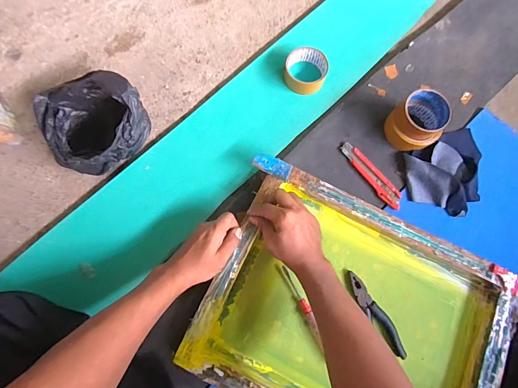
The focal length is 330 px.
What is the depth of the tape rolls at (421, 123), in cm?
61.3
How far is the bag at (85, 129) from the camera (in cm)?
57.8
